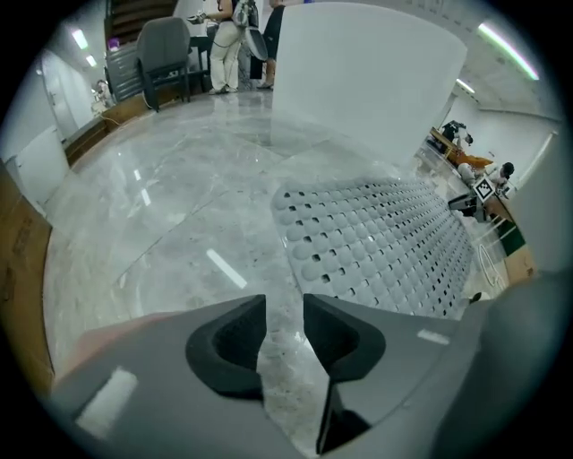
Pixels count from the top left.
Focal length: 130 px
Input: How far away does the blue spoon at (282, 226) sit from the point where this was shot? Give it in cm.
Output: This image doesn't seem to have a blue spoon in it.
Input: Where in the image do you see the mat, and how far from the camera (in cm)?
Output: (376, 251), 18.9cm
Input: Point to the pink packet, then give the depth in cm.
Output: I'd need a view that shows the pink packet, and this one doesn't.
